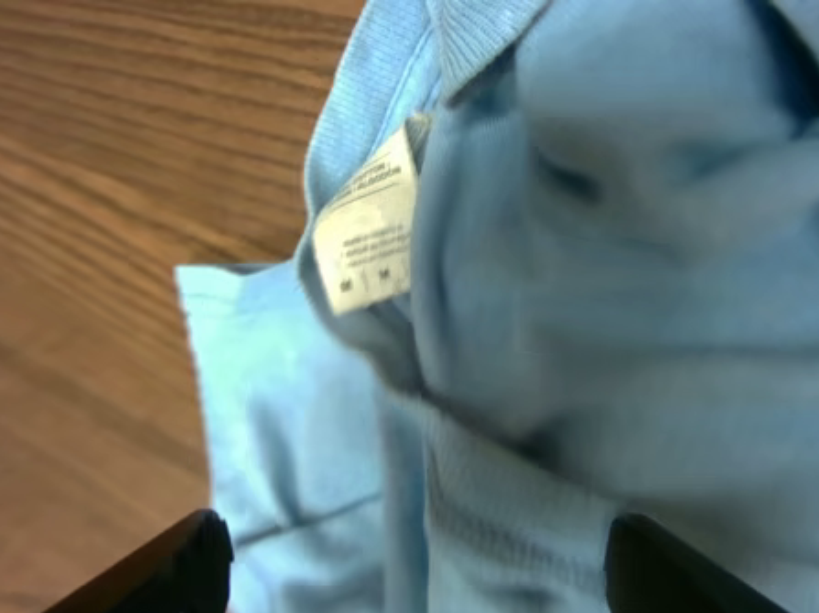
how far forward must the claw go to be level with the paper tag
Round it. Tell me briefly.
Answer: About 7 cm.
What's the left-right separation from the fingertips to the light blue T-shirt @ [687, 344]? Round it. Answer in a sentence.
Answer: I'd say 6 cm right.
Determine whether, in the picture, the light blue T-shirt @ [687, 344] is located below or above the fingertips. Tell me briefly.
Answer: The light blue T-shirt @ [687, 344] appears above the fingertips in the picture.
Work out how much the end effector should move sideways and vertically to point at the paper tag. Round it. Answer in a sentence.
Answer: That's 1 cm left and 3 cm up.
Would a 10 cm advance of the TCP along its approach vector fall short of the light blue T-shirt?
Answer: no
